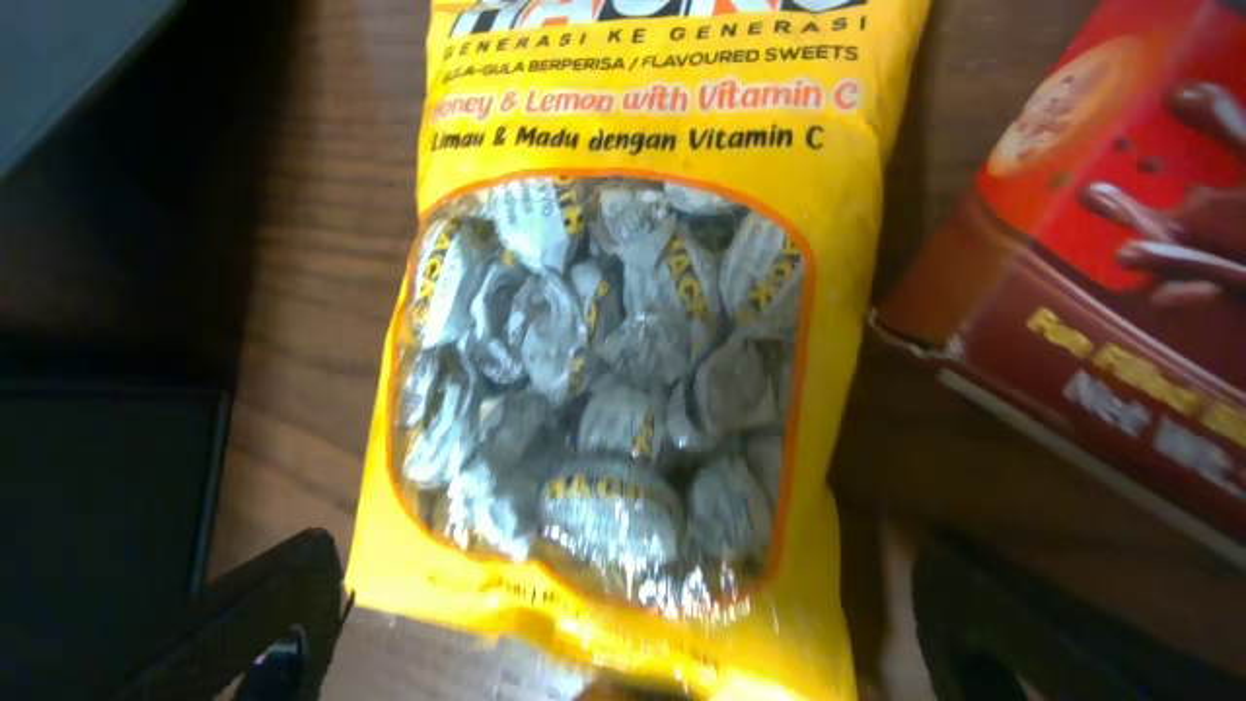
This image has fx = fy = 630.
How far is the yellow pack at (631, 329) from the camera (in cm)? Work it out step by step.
Real size: about 8.7 cm
Edge pixels: (397, 305), (856, 353)
Size in pixels = sqrt((856 - 397)^2 + (353 - 305)^2) = 462 px
Depth = focal length * real size / size in pixels = 630 * 8.7 / 462 = 11.9 cm
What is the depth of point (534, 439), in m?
0.111
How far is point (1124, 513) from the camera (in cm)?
10.4
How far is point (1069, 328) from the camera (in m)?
0.075
